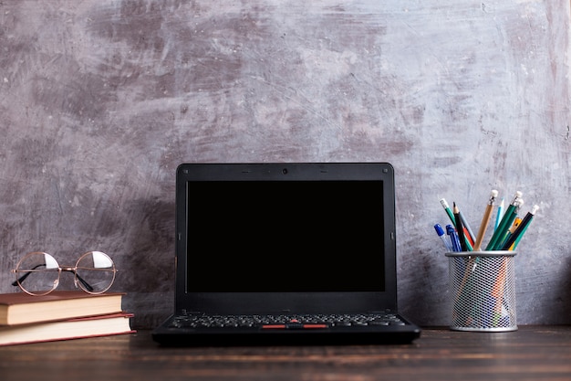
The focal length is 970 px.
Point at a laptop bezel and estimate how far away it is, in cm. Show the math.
Pixel: (285, 298)
Endpoints: (175, 245), (394, 238)
Span in pixels = √((394 − 175)² + (245 − 238)²) = 219 px
Physical span ≈ 27.9 cm
Depth = focal length × physical span ÷ span in pixels = 970 × 27.9 ÷ 219 = 123.6 cm
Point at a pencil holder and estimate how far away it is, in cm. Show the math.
Pixel: (482, 291)
Endpoints: (477, 251), (488, 331)
Span in pixels = √((488 − 477)² + (331 − 251)²) = 81 px
Physical span ≈ 10.0 cm
Depth = focal length × physical span ÷ span in pixels = 970 × 10.0 ÷ 81 = 119.8 cm
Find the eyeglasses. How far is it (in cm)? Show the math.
Pixel: (50, 270)
Endpoints: (13, 272), (116, 271)
Span in pixels = √((116 − 13)² + (272 − 271)²) = 103 px
Physical span ≈ 13.8 cm
Depth = focal length × physical span ÷ span in pixels = 970 × 13.8 ÷ 103 = 130.0 cm
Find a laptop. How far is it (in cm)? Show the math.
Pixel: (285, 256)
Endpoints: (175, 258), (396, 254)
Span in pixels = √((396 − 175)² + (258 − 254)²) = 221 px
Physical span ≈ 28.2 cm
Depth = focal length × physical span ÷ span in pixels = 970 × 28.2 ÷ 221 = 123.8 cm
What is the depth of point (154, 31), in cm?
137.1
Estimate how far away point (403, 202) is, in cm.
133.3
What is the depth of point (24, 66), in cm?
136.9
